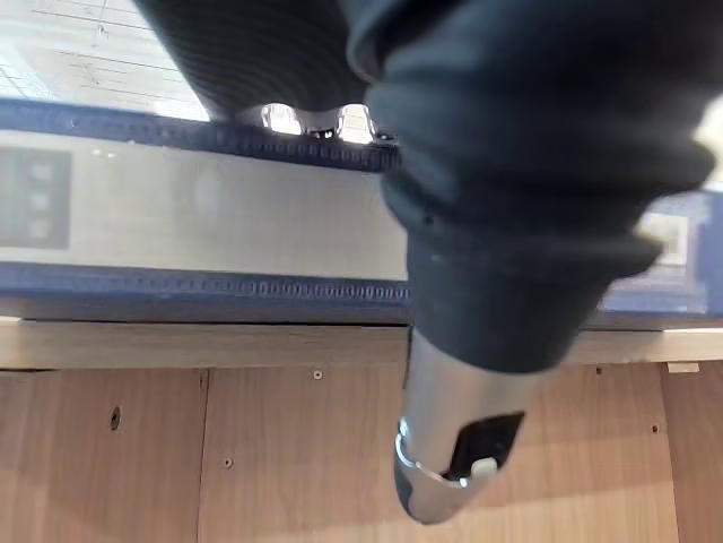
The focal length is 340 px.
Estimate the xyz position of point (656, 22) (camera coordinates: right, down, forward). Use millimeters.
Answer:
(31, -28, 37)

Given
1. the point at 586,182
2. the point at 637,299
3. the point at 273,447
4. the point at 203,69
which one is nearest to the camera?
the point at 586,182

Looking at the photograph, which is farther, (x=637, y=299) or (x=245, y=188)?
(x=637, y=299)

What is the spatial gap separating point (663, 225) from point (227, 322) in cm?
15.1

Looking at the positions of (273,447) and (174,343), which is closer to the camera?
(174,343)

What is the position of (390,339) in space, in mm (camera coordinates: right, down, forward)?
(8, 25, 144)

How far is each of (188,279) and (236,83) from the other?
48mm

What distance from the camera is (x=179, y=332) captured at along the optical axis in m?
0.120

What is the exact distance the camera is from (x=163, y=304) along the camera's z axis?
0.091 metres

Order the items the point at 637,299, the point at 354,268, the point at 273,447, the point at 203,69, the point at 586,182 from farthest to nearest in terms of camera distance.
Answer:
the point at 273,447 > the point at 637,299 > the point at 354,268 > the point at 203,69 > the point at 586,182

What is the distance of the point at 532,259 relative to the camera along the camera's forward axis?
0.049m

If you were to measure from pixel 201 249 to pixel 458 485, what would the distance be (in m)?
0.085

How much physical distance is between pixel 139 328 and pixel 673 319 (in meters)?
0.191

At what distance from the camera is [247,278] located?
89mm

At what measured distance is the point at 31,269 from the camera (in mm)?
79

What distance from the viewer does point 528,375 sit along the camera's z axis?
0.063 meters

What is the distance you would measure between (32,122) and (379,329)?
0.117 metres

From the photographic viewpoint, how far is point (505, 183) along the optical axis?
0.048 meters

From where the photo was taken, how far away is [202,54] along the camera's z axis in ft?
0.217

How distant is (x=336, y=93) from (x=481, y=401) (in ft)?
0.241

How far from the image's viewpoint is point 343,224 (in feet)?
0.310

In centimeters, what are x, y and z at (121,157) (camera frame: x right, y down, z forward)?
(-6.0, -2.9, 8.2)
